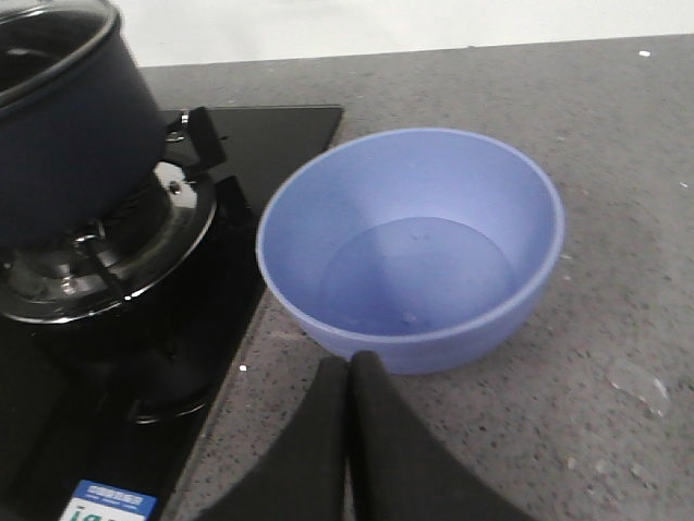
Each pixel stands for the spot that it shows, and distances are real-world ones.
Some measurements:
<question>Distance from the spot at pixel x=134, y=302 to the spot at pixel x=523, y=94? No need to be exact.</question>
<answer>340 millimeters</answer>
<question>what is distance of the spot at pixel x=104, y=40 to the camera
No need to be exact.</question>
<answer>287 millimeters</answer>
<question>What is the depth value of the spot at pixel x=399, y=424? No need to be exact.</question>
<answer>84 millimeters</answer>
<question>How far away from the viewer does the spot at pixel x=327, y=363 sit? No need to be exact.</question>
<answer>109 millimeters</answer>
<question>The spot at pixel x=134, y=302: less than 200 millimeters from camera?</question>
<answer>no</answer>
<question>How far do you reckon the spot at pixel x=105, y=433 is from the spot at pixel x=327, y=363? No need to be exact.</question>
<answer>233 millimeters</answer>
